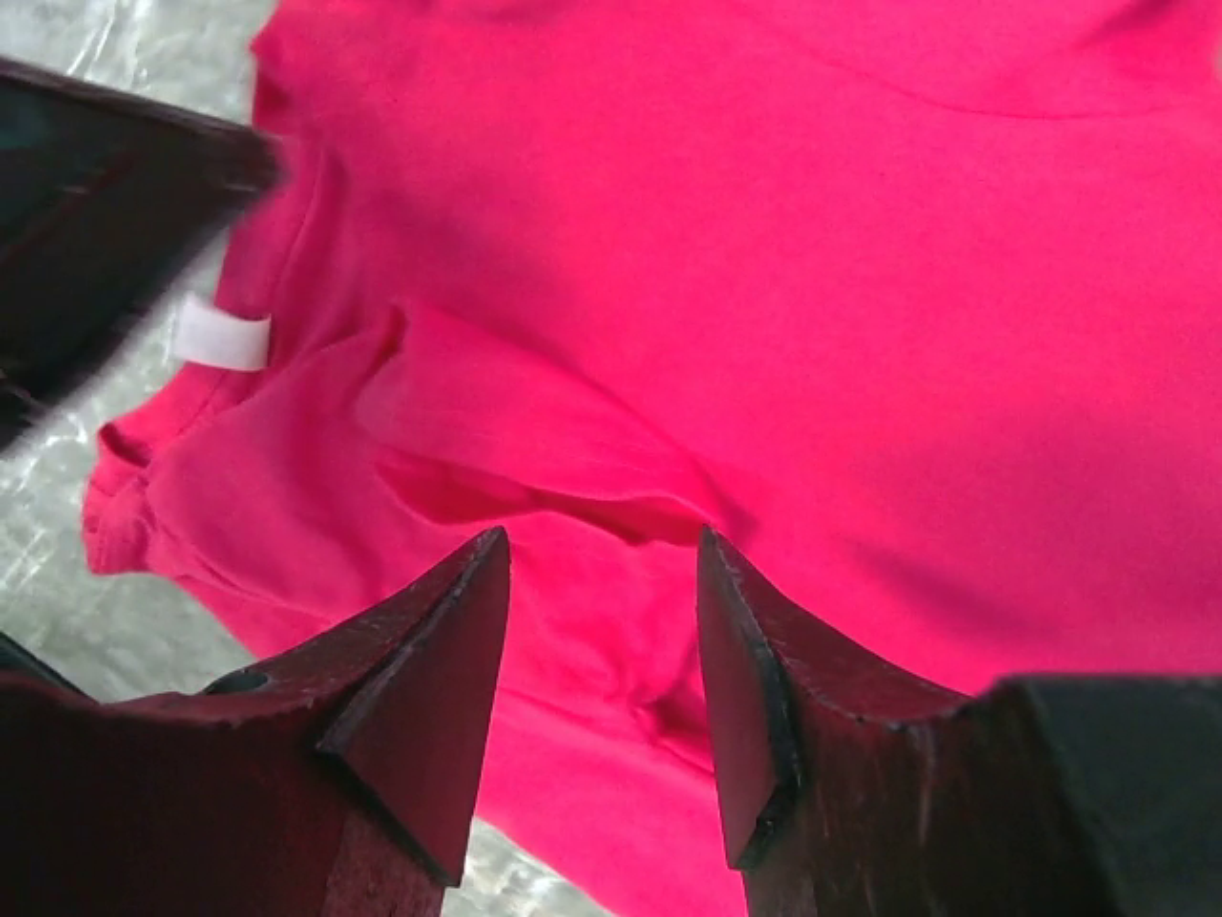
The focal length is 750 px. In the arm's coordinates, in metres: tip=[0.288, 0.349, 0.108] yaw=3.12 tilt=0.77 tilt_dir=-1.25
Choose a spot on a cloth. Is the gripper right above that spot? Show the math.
Cloth: at (837, 281)
Going straight down, the gripper lands at: (700, 471)
Offset right in the image ~ 0.038 m
Offset up in the image ~ 0.056 m
Image right, in the arm's axes = (cos(yaw), sin(yaw)) = (cos(3.12), sin(3.12)) = (-1.000, 0.022)
Image up, in the arm's axes = (-sin(yaw), cos(yaw)) = (-0.022, -1.000)
Move = offset right * image right + offset up * image up = 0.038 * (-1.000, 0.022) + 0.056 * (-0.022, -1.000) = (-0.039, -0.055) m
Target = tip + move = (0.288, 0.349) + (-0.039, -0.055) = (0.249, 0.294) m
Distance to move = sqrt((-0.039)**2 + (-0.055)**2) = 0.067 m
Lined up (within 0.02 m)? 0.067 >= 0.02, so no
